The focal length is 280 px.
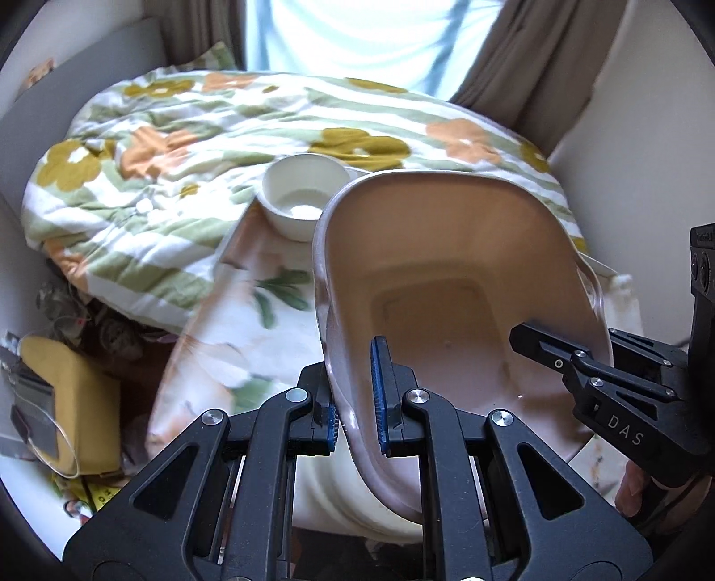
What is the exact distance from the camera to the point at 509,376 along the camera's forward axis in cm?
14.9

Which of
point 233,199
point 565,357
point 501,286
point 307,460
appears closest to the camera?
point 565,357

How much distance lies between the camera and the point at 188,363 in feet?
0.68

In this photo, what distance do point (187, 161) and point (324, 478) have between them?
0.73 m

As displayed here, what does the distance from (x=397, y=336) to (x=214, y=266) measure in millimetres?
187

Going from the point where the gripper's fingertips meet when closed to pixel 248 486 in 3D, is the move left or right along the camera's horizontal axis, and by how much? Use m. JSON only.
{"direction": "left", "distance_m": 0.023}

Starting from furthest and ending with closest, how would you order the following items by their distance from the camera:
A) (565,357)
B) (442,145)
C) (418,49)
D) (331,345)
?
(418,49), (442,145), (565,357), (331,345)

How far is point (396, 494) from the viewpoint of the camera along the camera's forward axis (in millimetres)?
64

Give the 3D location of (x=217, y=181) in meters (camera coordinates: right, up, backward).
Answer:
(-0.338, 0.223, -0.572)

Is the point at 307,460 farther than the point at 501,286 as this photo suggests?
Yes

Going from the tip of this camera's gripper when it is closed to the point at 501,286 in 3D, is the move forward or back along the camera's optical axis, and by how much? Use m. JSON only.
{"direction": "forward", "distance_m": 0.032}

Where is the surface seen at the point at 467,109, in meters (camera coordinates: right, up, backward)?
(0.501, 0.756, -1.019)

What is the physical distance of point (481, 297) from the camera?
0.17m

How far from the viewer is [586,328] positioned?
11.4cm

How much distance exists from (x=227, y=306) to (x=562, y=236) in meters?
0.28

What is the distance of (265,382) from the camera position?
21.9 centimetres

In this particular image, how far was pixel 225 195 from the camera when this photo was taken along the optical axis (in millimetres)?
548

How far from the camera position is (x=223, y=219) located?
1.605 feet

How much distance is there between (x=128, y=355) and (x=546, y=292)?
1.16 meters

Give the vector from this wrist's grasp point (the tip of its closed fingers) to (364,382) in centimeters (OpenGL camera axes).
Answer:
(0.4, -2.0, -0.1)

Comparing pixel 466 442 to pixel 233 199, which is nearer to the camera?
pixel 466 442

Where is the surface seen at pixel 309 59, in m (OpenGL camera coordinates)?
(-0.235, 1.058, -1.029)

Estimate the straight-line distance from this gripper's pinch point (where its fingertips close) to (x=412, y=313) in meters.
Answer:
0.04

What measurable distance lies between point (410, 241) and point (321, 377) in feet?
0.29

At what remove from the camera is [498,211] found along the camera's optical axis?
0.456 ft

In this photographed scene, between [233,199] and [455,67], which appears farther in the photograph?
[455,67]

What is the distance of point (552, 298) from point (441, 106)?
102.3cm
